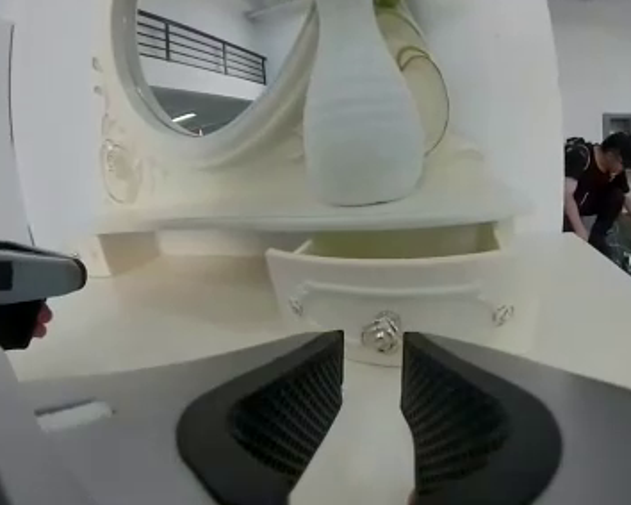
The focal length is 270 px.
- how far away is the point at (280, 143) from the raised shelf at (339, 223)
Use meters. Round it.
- approximately 0.21 m
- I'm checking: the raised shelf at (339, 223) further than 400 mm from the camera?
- nope
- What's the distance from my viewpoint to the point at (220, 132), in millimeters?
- approximately 395 mm
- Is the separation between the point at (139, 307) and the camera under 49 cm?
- yep
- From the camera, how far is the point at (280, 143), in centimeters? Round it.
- approximately 37 cm
